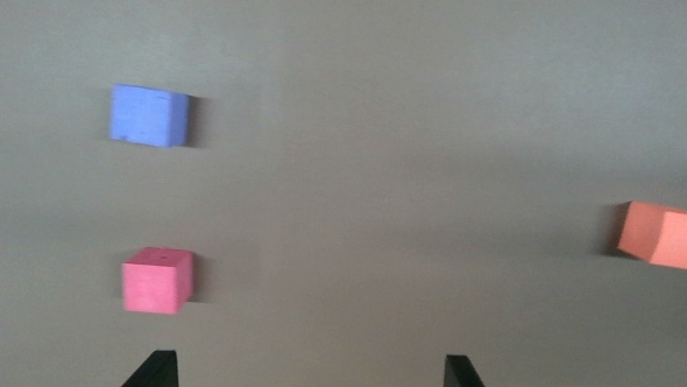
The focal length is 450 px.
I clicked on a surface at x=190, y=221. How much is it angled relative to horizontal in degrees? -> 0
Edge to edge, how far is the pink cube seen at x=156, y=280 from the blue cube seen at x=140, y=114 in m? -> 0.129
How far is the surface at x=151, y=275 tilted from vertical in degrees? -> 89
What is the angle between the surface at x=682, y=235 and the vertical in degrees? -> 87
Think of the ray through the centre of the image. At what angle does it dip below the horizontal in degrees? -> 79
